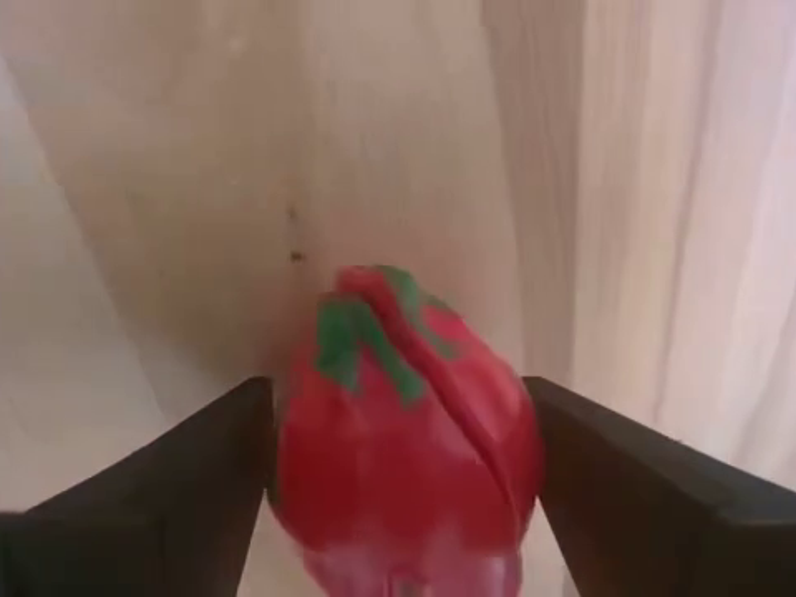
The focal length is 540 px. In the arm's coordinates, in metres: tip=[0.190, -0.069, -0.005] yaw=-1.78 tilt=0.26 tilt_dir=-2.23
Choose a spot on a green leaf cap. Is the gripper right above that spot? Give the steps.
Green leaf cap: at (342, 340)
Going straight down, the gripper lands at: (404, 395)
Error right in the picture ≈ -0.015 m
Error up in the picture ≈ 0.020 m
Picture right, in the arm's axes = (cos(yaw), sin(yaw)) = (cos(-1.78), sin(-1.78)) = (-0.208, -0.978)
Picture up, in the arm's axes = (-sin(yaw), cos(yaw)) = (0.978, -0.208)
Move = error right × picture right + error up × picture up = -0.015 × (-0.208, -0.978) + 0.020 × (0.978, -0.208) = (0.023, 0.011) m
Goal = tip + move = (0.190, -0.069) + (0.023, 0.011) = (0.213, -0.058) m
Distance to move = √(0.023² + 0.011²) = 0.025 m
Lined up (within 0.02 m)? 0.025 ≥ 0.02, so no
